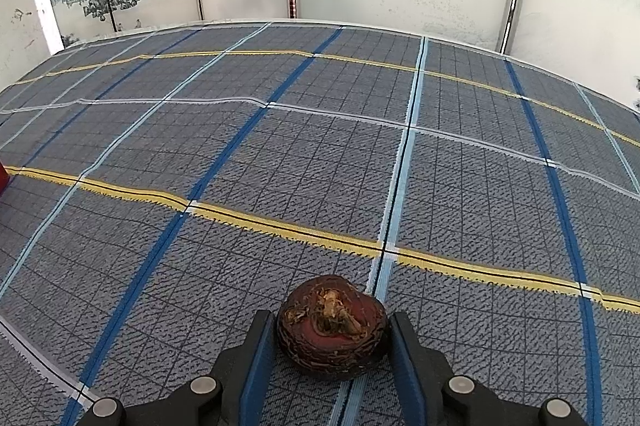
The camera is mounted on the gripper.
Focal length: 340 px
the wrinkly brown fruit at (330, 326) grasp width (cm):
3.8
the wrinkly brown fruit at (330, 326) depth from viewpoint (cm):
10.4
